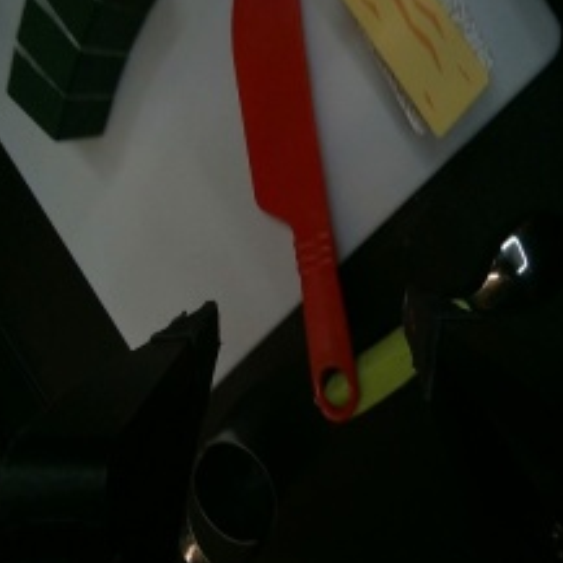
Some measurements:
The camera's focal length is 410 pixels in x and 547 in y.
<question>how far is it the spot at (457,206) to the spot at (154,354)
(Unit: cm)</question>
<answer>approx 16.1 centimetres</answer>
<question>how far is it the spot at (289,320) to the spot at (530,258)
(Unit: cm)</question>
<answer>approx 13.0 centimetres</answer>
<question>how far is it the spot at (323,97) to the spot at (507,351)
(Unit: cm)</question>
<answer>approx 14.5 centimetres</answer>
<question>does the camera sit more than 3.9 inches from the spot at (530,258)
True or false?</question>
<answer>True.</answer>
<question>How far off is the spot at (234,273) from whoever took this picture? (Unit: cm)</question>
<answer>About 24.5 centimetres.</answer>
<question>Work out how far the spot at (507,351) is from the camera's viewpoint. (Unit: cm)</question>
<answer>I'd estimate 9.5 centimetres.</answer>
